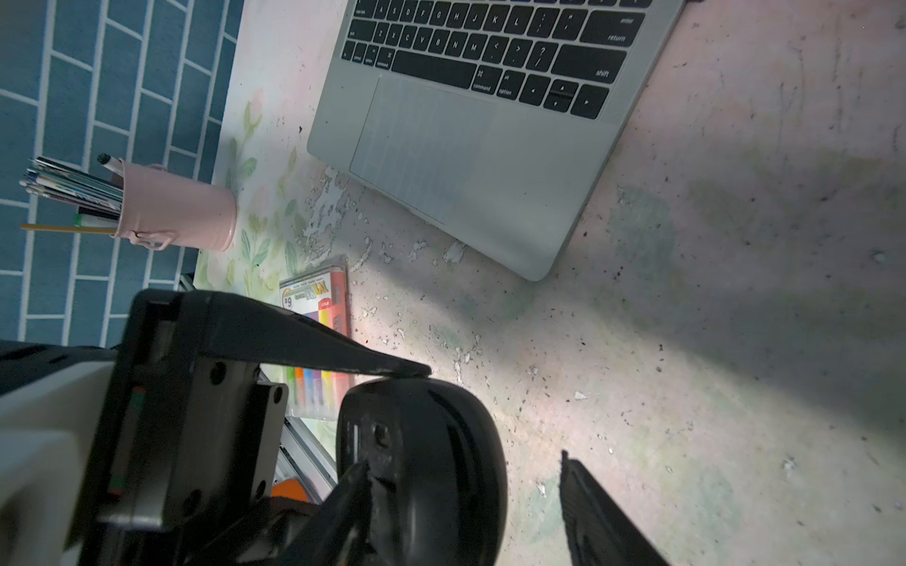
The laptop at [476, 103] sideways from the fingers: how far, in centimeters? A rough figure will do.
1cm right.
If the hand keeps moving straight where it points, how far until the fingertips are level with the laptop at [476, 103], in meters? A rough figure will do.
0.20m.
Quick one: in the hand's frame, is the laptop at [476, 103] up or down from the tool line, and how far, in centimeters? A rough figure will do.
10cm up.
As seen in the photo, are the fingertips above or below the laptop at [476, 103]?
Below.
